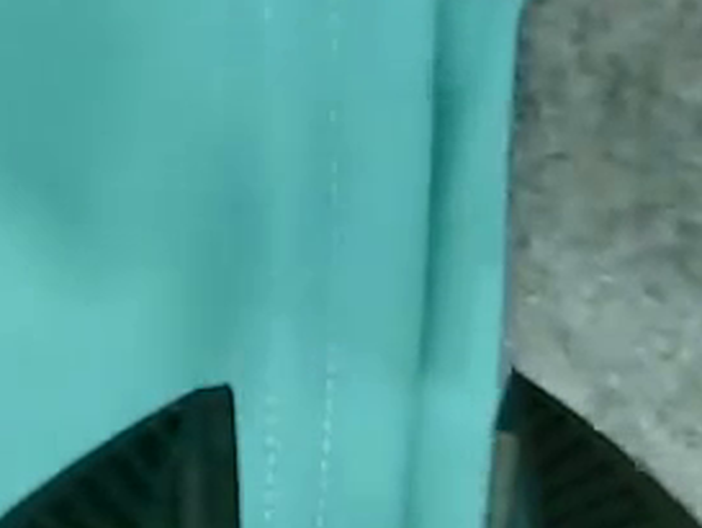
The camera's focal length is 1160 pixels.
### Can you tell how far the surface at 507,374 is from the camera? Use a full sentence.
The scene depth at the surface at 507,374 is 138 mm.

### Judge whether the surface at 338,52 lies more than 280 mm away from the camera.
No.

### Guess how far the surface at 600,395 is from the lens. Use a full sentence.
The scene depth at the surface at 600,395 is 144 mm.

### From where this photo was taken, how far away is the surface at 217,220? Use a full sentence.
The distance from the camera to the surface at 217,220 is 126 mm.

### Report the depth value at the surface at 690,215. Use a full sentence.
The surface at 690,215 has a depth from the camera of 134 mm.

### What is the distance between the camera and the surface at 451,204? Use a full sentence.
Measured from the camera, the surface at 451,204 is 129 mm away.

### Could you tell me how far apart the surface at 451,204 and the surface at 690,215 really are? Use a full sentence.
The actual distance between the surface at 451,204 and the surface at 690,215 is close to 28 mm.

